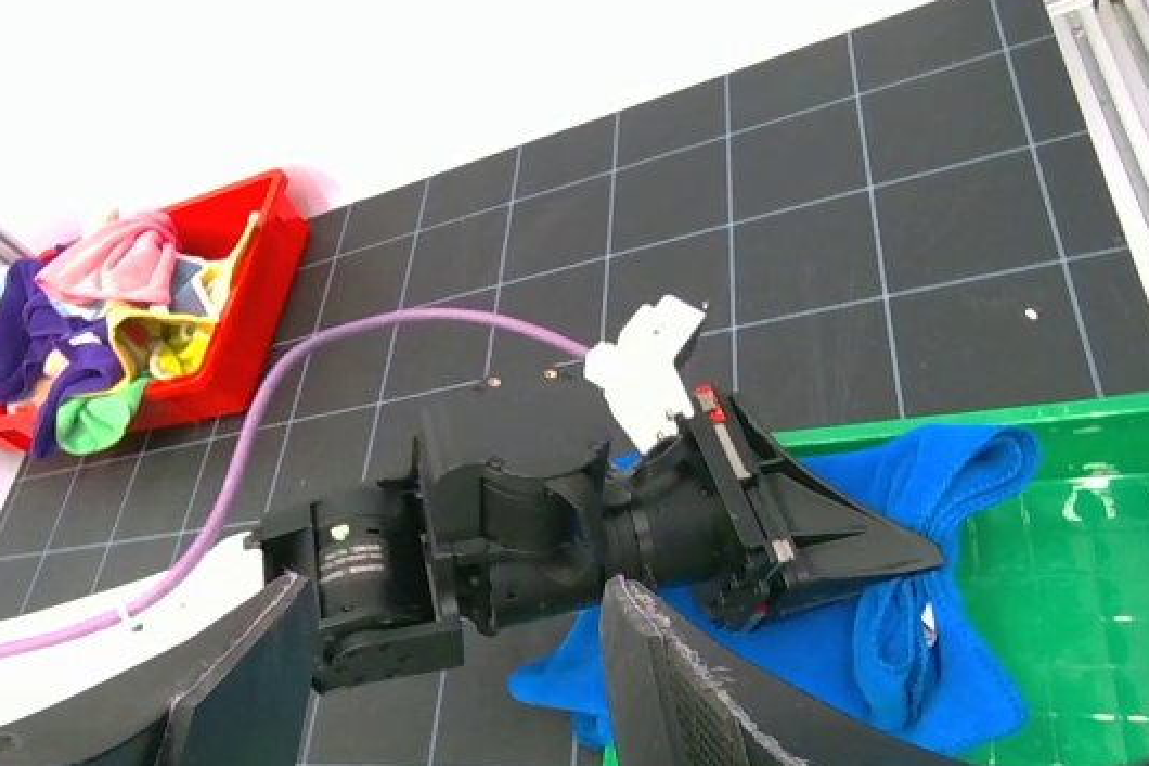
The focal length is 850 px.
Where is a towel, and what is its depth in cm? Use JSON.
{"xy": [126, 259], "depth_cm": 86.2}
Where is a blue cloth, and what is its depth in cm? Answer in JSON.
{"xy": [859, 654], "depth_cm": 36.5}
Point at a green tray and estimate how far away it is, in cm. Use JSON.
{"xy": [1061, 563], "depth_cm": 45.1}
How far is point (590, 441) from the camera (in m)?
0.306
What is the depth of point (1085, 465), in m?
0.460
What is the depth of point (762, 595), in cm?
35.7
